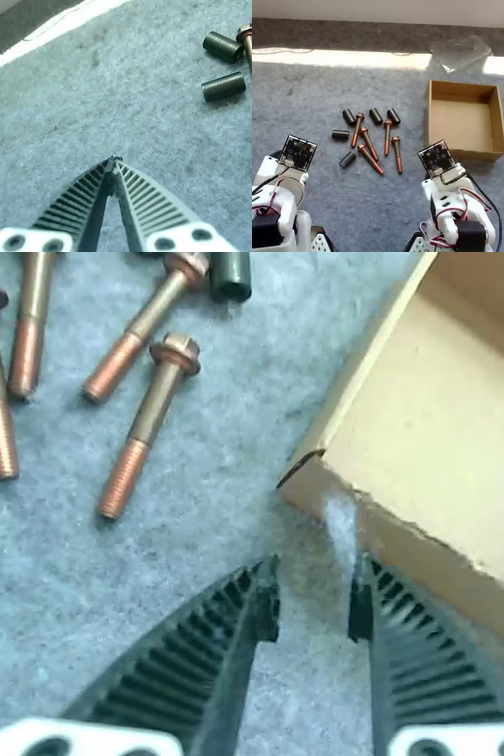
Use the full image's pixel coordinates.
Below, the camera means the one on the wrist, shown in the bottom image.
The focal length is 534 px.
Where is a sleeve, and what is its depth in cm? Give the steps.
Pixel: (229, 256)
Edges: (208, 257), (249, 257)
Apparent span = 249 - 208 = 41 px
Real span ≈ 1.7 cm
Distance from the camera = focal length * real span / apparent span = 534 * 1.7 / 41 = 22.1 cm
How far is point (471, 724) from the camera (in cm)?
7.9
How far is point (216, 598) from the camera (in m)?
0.111
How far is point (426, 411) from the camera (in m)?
0.256
